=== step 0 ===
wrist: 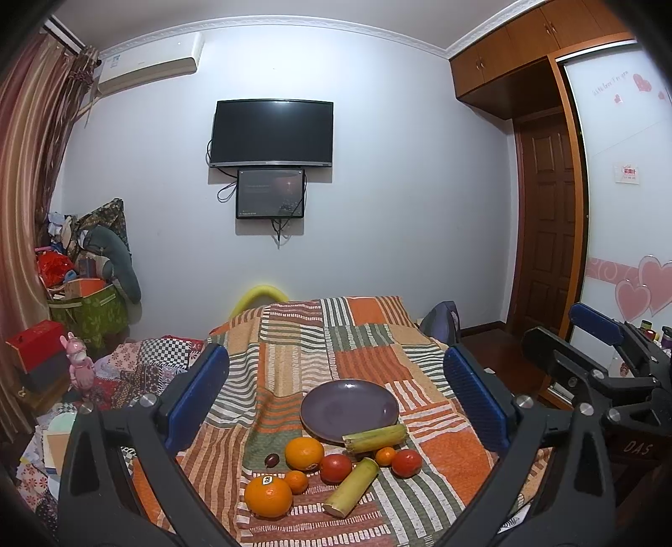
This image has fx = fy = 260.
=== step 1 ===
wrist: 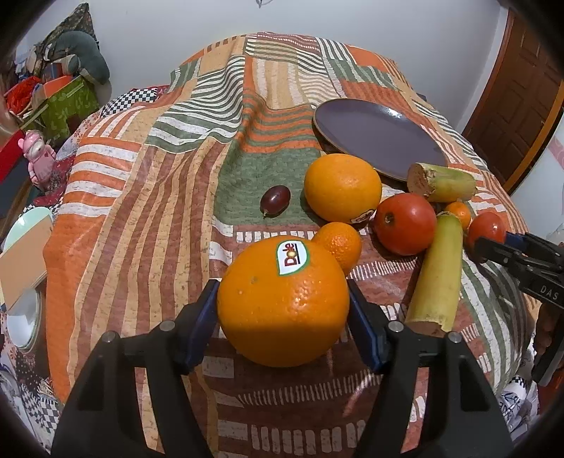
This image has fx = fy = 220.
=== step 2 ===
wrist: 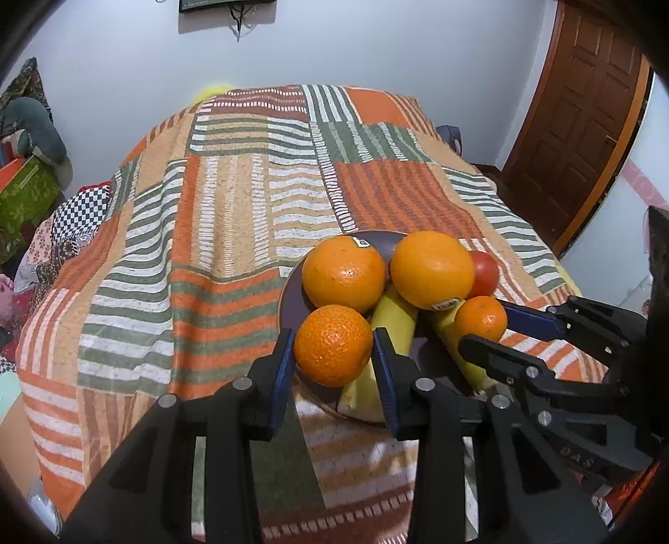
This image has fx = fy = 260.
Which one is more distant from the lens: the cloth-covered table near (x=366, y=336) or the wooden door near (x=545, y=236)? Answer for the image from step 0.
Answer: wooden door
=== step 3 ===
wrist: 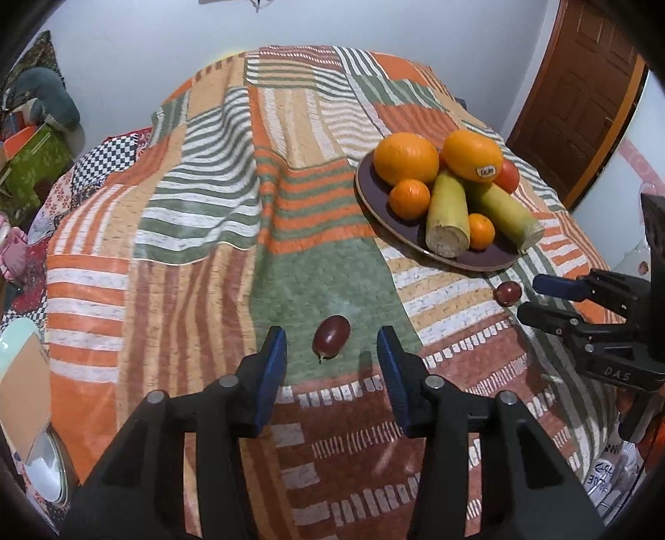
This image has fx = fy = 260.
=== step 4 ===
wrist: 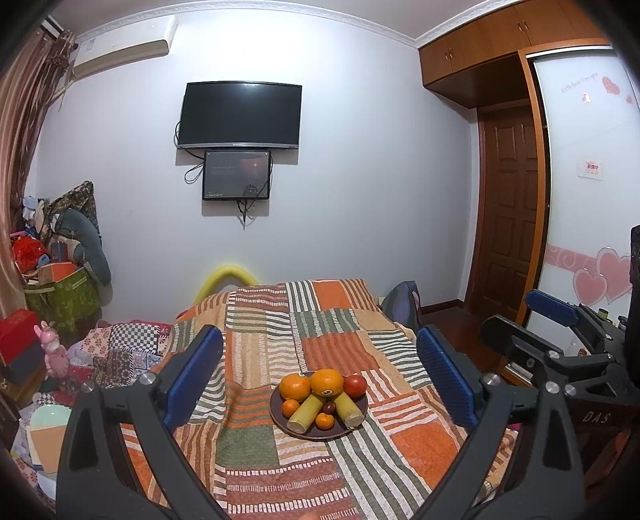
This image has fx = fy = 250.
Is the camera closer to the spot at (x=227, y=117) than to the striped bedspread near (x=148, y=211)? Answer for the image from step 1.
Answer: No
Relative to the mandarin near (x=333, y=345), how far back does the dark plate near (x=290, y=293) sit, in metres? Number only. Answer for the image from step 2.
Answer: 0.1
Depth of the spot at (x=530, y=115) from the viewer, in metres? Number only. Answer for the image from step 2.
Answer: 1.3
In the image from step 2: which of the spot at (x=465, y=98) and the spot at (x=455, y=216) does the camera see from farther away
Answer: spot at (x=465, y=98)
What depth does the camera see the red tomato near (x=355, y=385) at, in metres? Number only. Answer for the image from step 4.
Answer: 0.4
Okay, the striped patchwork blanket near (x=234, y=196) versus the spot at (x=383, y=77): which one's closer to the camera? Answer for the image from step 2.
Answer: striped patchwork blanket near (x=234, y=196)
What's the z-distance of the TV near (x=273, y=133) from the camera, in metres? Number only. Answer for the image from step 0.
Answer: 1.3
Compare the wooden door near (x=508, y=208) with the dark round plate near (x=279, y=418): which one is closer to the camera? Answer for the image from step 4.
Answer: dark round plate
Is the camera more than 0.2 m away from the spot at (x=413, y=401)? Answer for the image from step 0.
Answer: Yes
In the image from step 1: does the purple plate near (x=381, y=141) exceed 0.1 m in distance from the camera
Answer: Yes
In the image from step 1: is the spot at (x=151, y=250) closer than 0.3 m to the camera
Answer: Yes
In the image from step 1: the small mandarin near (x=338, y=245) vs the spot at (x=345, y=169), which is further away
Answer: spot at (x=345, y=169)
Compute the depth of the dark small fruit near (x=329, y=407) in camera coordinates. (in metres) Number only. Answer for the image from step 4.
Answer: 0.4
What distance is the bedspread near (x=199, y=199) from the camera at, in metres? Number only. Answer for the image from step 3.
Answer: 0.2
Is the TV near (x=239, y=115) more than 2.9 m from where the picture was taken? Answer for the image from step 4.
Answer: No
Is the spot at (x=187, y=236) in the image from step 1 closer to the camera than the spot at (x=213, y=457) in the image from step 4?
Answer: Yes
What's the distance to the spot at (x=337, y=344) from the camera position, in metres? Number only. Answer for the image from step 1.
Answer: 0.1
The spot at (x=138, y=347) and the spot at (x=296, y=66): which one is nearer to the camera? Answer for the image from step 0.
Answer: spot at (x=138, y=347)
